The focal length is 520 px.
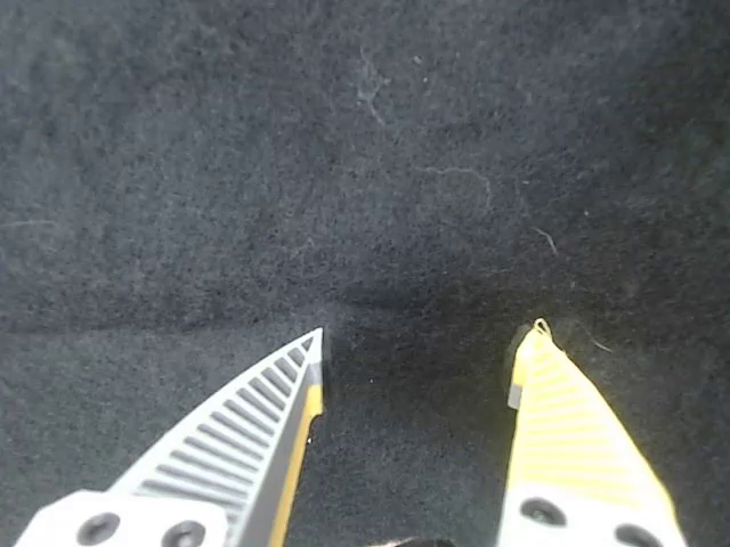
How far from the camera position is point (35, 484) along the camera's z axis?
153 millimetres

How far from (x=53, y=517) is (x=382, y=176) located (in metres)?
0.086

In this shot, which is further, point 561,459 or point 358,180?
point 358,180

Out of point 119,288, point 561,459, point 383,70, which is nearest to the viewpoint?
point 561,459

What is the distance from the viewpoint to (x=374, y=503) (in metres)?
0.145

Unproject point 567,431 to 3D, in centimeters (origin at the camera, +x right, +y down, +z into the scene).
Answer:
(3.8, 2.9, 9.3)

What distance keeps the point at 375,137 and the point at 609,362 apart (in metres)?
0.079

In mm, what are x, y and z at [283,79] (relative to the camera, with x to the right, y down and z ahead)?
(-15, -40, 112)

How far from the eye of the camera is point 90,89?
0.379 ft

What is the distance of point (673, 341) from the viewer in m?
0.124

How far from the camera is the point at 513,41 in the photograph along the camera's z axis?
0.106m

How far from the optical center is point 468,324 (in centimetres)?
12.7

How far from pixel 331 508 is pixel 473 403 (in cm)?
5.1

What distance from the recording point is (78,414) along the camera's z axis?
0.473ft

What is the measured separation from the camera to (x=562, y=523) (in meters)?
0.072

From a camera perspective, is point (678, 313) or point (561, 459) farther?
point (678, 313)

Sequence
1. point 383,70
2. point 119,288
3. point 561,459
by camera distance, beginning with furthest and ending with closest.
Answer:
point 119,288 > point 383,70 > point 561,459

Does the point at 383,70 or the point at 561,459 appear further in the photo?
the point at 383,70

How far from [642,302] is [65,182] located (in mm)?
139

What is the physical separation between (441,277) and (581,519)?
6.2cm

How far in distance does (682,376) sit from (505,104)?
8.0cm

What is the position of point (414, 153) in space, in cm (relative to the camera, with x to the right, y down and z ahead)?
(1.4, -2.5, 11.5)

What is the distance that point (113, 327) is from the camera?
5.31 inches
